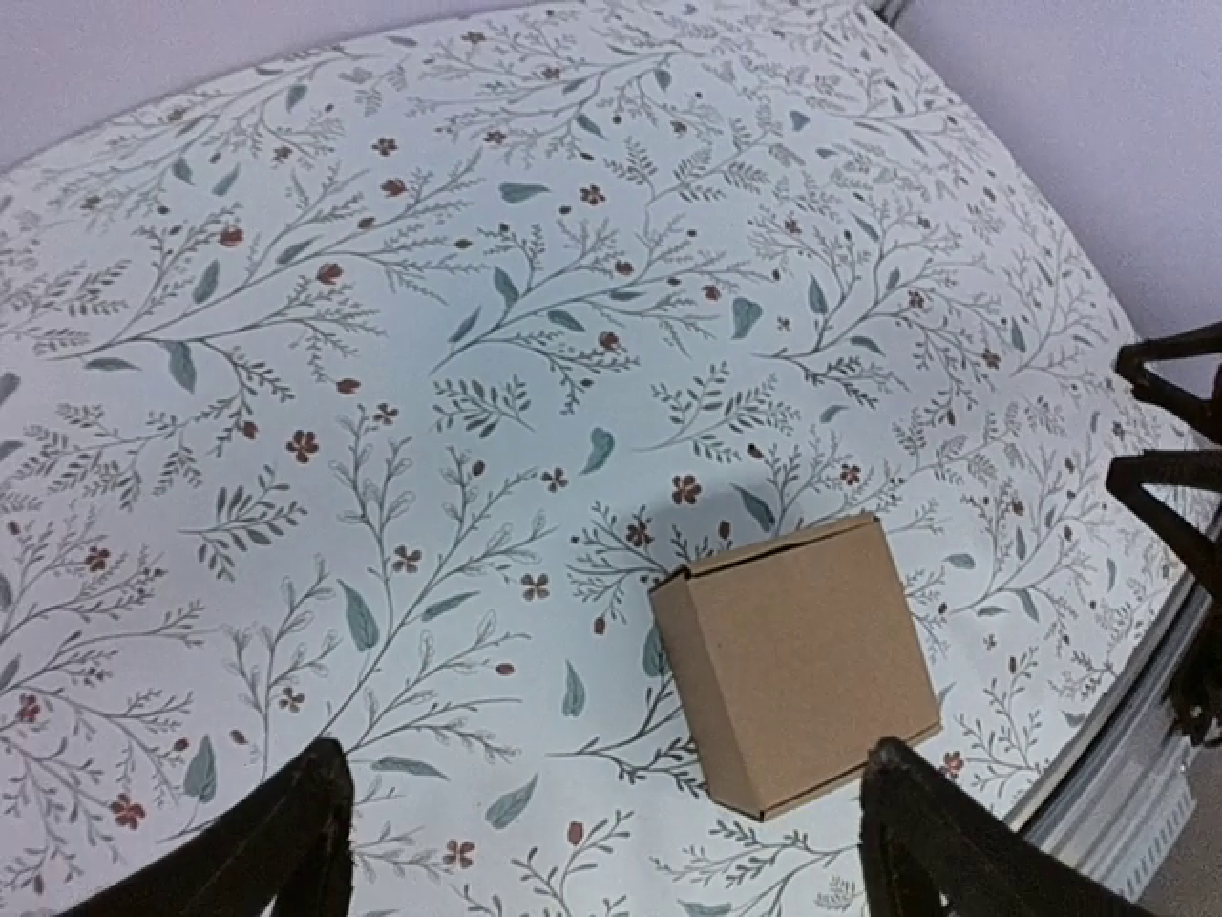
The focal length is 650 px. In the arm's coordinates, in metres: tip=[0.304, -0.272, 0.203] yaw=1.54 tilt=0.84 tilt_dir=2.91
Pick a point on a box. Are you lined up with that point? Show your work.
Box: pixel (791, 644)
Going straight down, the gripper lands at: (510, 727)
Offset right in the picture ≈ 0.110 m
Offset up in the picture ≈ 0.034 m
Picture right, in the arm's axes = (cos(yaw), sin(yaw)) = (cos(1.54), sin(1.54)) = (0.031, 1.000)
Picture up, in the arm's axes = (-sin(yaw), cos(yaw)) = (-1.000, 0.031)
Move = offset right × picture right + offset up × picture up = 0.110 × (0.031, 1.000) + 0.034 × (-1.000, 0.031) = (-0.031, 0.111) m
Goal = tip + move = (0.304, -0.272) + (-0.031, 0.111) = (0.273, -0.161) m
Distance to move = √((-0.031)² + 0.111²) = 0.115 m
Lined up (within 0.02 m)? 0.115 ≥ 0.02, so no
